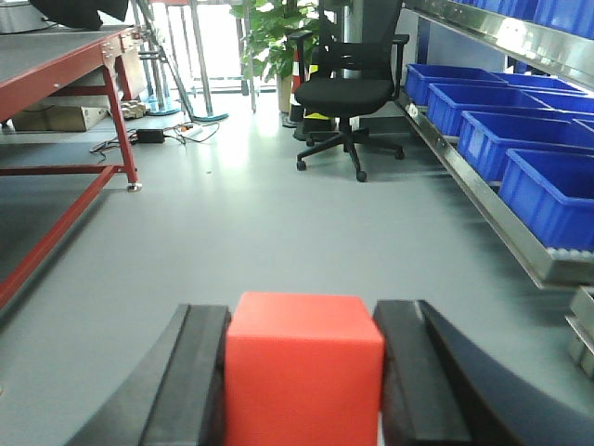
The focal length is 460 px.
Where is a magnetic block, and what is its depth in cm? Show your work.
Pixel: (303, 353)
Opposite edges: (225, 369), (381, 369)
Size in pixels = 381 - 225 = 156 px
Actual size ≈ 3.1 cm
Distance from the camera = focal length × actual size / size in pixels = 460 × 3.1 / 156 = 9.1 cm
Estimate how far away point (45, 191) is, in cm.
252.9
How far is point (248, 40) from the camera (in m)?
3.297
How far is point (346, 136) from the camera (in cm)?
262.5
